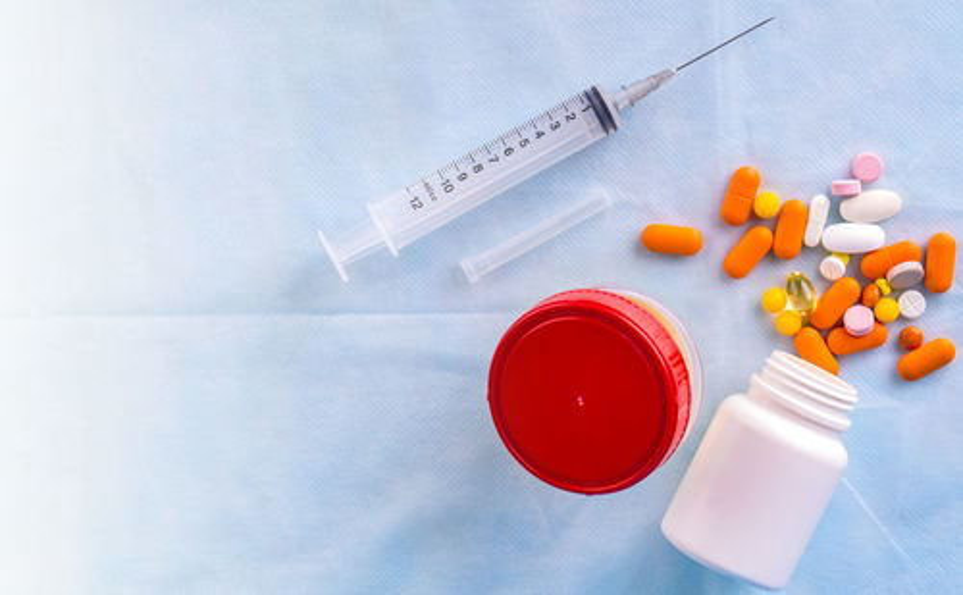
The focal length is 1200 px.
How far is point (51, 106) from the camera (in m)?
0.40
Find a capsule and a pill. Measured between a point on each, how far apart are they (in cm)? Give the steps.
Capsule: pixel (927, 359), depth ≈ 37.9 cm
Pill: pixel (854, 237), depth ≈ 37.6 cm
Gap across the image ≈ 4.5 cm
Depth gap = 37.9 − 37.6 = 0.3 cm
Distance = √(gap across the image² + depth gap²) = √(4.5² + 0.3²) = 4.5 cm
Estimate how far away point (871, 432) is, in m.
0.39
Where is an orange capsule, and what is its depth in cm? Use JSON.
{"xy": [673, 239], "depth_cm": 37.9}
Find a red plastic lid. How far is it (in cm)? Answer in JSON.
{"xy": [590, 391], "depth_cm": 33.6}
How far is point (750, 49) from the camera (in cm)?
38.0
